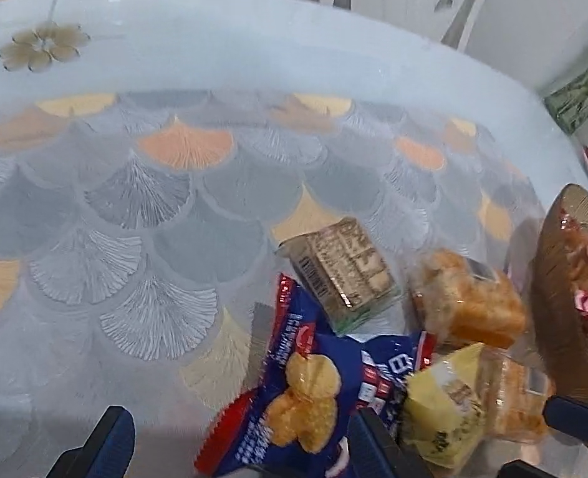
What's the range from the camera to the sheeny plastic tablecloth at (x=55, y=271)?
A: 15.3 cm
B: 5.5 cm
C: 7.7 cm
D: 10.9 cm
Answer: A
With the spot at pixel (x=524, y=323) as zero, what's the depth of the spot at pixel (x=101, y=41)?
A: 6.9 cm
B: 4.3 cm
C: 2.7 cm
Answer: B
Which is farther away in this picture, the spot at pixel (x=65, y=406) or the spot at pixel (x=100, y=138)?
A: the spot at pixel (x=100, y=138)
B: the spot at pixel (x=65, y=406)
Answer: A
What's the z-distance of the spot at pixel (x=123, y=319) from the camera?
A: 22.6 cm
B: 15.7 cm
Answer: B
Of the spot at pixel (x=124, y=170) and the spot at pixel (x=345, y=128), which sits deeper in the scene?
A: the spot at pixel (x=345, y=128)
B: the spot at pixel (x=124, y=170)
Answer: A
